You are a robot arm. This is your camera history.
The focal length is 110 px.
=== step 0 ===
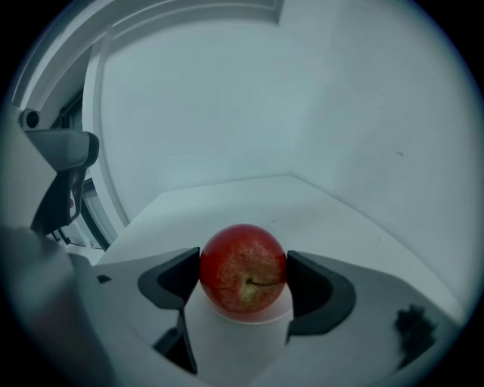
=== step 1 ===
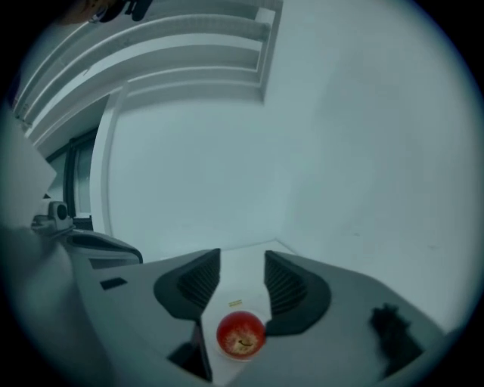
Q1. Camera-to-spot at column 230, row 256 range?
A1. Around 19.0 inches.

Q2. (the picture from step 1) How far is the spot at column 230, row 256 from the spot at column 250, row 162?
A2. Around 18.8 inches.

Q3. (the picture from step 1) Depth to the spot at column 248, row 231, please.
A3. Around 23.2 inches.

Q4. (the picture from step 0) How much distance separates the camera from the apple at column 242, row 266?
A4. Around 2.5 inches.

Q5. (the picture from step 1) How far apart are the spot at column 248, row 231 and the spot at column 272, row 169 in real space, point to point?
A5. Around 14.2 inches.

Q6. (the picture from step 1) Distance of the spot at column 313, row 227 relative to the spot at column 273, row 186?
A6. Around 12.3 inches.

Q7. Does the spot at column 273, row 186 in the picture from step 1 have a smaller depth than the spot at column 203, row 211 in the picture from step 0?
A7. No.

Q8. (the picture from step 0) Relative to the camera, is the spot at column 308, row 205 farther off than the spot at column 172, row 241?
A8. Yes.

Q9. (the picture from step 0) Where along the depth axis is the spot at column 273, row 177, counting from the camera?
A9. Around 20.2 inches.

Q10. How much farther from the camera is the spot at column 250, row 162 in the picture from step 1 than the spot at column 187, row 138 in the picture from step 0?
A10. 6.7 inches.

